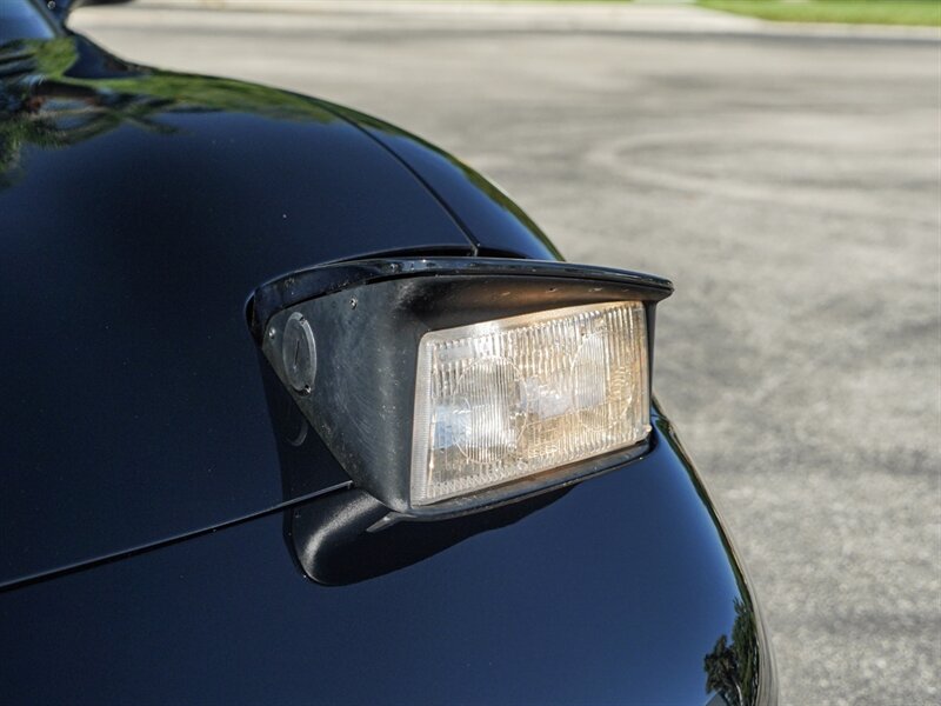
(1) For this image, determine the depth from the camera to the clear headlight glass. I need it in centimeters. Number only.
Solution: 117.3
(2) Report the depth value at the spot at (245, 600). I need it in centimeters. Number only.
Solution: 107.2
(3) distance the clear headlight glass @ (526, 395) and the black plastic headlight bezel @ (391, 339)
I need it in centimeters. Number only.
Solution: 11.1
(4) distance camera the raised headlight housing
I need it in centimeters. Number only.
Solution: 114.1
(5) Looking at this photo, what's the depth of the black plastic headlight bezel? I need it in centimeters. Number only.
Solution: 110.5
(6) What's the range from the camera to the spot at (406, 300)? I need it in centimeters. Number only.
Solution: 109.1
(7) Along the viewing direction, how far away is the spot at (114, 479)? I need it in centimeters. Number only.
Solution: 110.7
